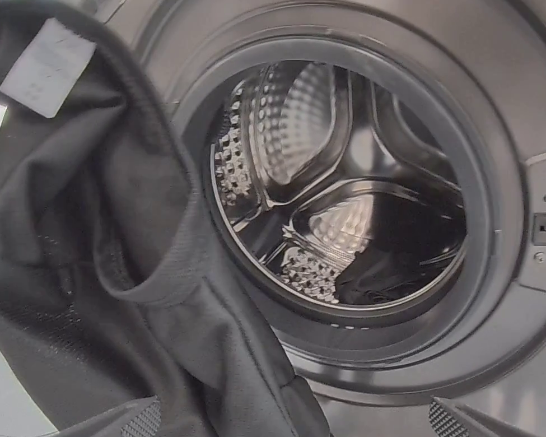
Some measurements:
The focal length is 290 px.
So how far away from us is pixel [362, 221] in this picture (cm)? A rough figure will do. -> 55 cm or so.
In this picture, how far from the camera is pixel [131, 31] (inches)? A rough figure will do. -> It's 9 in away.
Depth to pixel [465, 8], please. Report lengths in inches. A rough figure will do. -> Its depth is about 5 in.
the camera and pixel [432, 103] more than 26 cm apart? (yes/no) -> No
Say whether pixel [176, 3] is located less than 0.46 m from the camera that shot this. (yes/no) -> Yes
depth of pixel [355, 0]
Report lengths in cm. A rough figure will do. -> About 15 cm from the camera.
